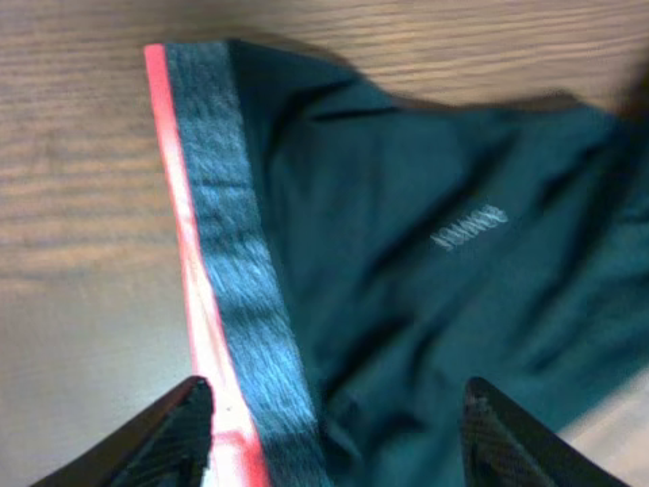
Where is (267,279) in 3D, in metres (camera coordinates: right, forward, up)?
(-0.034, 0.263, -0.021)

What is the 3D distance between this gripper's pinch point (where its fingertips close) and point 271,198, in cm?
18.1

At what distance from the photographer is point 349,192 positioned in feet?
0.900

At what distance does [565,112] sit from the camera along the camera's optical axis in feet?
0.991

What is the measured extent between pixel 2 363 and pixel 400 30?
311mm

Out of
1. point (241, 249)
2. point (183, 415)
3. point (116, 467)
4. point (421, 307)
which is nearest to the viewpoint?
point (116, 467)

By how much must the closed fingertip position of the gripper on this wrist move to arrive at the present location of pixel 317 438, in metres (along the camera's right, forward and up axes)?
(-0.005, 0.178, -0.088)

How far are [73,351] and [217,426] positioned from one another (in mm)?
93

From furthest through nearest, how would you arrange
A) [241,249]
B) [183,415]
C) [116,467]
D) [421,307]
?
[421,307] > [241,249] > [183,415] > [116,467]

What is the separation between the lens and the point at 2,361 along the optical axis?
0.243m

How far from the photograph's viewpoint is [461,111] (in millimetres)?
294

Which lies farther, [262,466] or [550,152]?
[550,152]

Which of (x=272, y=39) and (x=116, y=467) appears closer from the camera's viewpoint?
(x=116, y=467)

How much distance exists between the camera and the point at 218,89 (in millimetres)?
253

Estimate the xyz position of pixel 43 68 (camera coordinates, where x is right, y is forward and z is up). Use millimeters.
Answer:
(-157, 246, 98)

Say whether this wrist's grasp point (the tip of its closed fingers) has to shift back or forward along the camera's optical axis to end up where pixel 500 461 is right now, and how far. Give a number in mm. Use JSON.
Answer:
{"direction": "back", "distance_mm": 23}

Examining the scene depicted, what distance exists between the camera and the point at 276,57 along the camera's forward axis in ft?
0.856

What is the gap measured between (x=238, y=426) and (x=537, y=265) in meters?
0.226

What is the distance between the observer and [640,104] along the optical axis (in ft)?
1.060

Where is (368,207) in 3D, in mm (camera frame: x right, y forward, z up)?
(28, 278, 23)

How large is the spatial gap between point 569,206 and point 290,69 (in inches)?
8.45

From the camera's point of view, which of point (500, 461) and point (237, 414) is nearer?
point (500, 461)

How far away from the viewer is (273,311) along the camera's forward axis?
265 millimetres

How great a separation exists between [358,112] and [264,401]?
0.187 m

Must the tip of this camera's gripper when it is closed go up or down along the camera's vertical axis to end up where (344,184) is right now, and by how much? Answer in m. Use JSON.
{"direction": "up", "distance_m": 0.070}

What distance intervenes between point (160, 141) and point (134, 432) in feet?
0.711

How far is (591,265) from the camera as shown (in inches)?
12.16
